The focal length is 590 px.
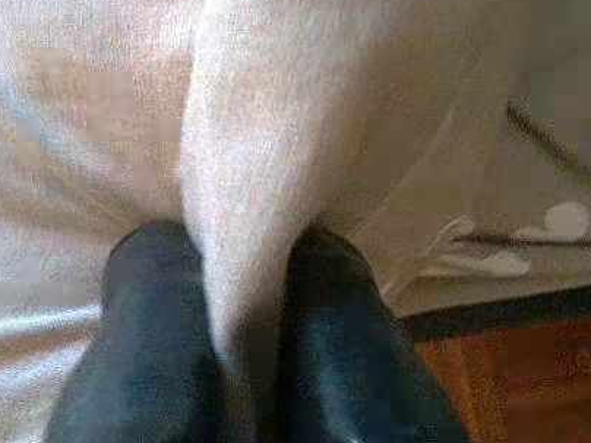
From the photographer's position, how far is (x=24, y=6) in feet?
0.244

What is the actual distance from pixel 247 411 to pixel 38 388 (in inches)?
2.15

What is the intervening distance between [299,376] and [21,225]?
58mm

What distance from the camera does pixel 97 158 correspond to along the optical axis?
0.280ft

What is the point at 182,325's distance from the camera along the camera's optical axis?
60mm

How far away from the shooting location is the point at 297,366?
6.1 centimetres

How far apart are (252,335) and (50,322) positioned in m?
0.053

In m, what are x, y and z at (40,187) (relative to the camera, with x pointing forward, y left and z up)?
(0.089, 0.041, 0.005)

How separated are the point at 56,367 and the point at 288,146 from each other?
67mm

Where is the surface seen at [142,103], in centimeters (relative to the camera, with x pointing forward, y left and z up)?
(7.9, 2.1, 1.6)

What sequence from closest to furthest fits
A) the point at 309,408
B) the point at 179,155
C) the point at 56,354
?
the point at 309,408
the point at 179,155
the point at 56,354

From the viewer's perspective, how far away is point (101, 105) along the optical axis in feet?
0.263

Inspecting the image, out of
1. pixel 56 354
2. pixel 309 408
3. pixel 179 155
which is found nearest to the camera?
pixel 309 408

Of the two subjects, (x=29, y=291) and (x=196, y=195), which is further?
(x=29, y=291)

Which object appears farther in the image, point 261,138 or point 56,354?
point 56,354

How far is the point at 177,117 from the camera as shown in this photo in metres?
0.079

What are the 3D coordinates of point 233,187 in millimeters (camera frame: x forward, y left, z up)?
(63, 7, 4)

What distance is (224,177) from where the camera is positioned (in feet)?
0.207

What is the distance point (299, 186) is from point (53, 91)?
4.1cm

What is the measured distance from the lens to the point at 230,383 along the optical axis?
6.3 centimetres

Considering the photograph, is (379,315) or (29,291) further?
(29,291)

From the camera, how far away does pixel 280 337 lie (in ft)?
0.211

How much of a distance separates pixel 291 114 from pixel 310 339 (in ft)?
0.077
